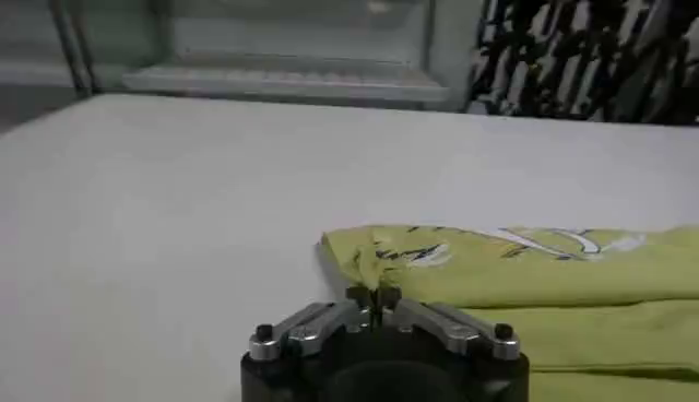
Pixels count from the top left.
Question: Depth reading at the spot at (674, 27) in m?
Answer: about 1.150 m

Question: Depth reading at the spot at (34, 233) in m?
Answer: about 0.356 m

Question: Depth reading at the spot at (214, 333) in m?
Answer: about 0.264 m

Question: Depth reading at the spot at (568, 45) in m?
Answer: about 1.122 m

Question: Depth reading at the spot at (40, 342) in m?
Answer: about 0.253 m

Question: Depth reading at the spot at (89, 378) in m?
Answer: about 0.232 m

